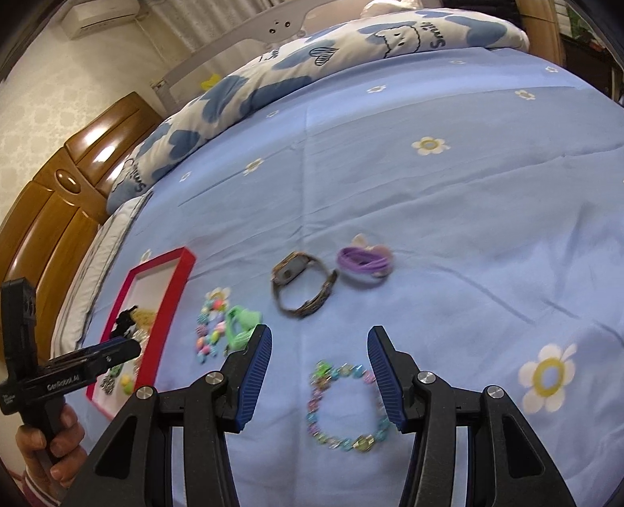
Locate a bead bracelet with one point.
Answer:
(343, 405)

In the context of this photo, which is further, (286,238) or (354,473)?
(286,238)

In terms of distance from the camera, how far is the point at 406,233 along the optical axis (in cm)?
21.9

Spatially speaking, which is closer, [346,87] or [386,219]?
[386,219]

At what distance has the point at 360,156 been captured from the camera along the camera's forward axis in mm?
327

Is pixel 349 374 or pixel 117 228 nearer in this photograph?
pixel 349 374

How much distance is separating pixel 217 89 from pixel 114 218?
61.3 cm

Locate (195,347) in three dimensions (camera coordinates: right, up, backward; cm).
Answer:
(-13.3, -10.5, -24.5)

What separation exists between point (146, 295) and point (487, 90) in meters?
0.769

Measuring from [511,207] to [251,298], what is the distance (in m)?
0.285

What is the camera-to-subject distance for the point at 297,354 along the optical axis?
0.190 m

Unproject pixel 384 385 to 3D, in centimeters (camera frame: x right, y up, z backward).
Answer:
(2.8, -5.1, -8.4)

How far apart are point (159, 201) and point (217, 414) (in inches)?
31.63

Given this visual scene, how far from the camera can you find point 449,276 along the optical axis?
0.570 ft

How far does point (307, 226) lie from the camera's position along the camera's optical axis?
285 millimetres

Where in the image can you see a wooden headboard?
(51, 216)

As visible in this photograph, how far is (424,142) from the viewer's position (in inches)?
11.46

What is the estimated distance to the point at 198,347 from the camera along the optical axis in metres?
0.236

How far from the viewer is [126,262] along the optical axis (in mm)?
533
